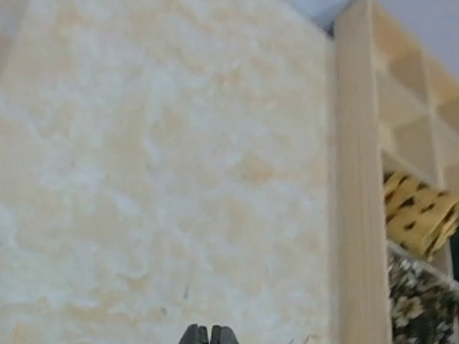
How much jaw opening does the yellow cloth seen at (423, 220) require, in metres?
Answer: My estimate is 0.073 m.
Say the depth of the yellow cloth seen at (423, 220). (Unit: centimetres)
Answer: The camera is 53.6 cm from the yellow cloth seen at (423, 220).
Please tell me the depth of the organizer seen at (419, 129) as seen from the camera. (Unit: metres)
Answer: Maybe 0.676 m.
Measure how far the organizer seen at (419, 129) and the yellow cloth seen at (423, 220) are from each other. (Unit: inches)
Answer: Estimated: 7.4 in.
